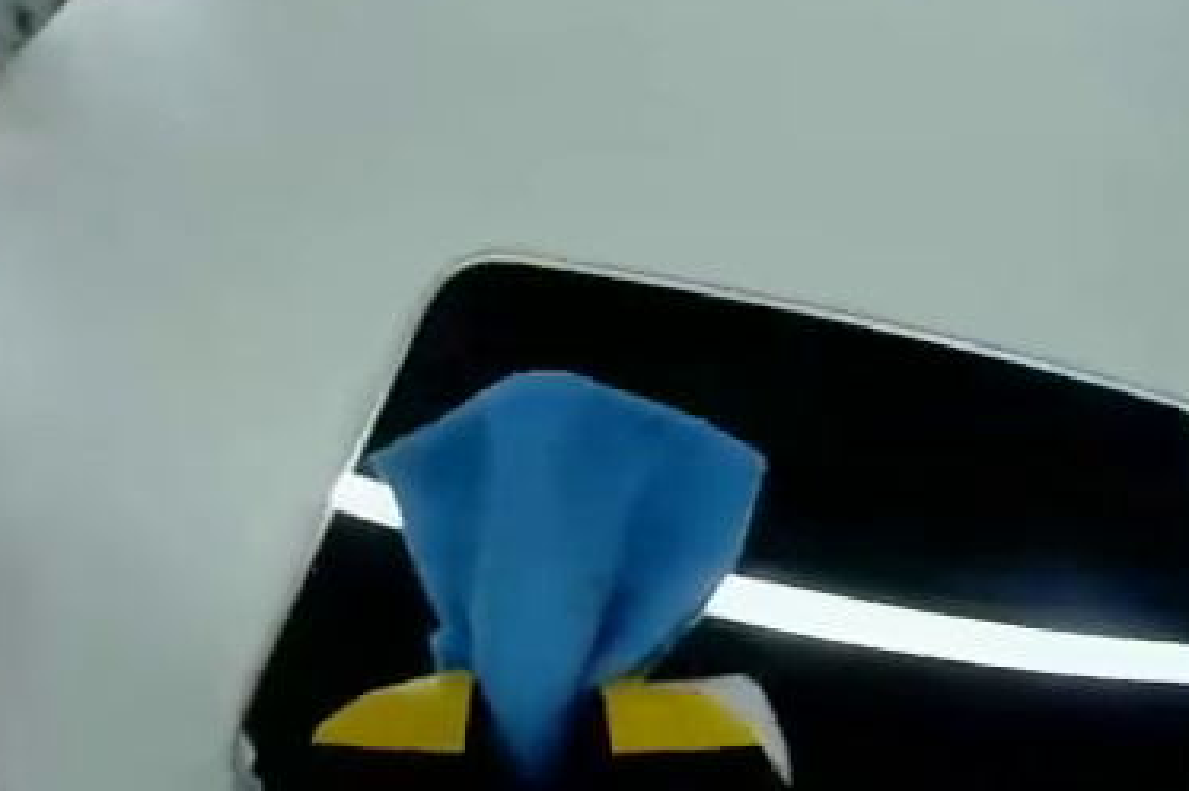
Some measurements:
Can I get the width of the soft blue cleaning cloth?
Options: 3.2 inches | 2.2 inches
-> 2.2 inches
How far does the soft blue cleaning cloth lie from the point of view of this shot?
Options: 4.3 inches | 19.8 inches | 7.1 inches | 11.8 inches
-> 4.3 inches
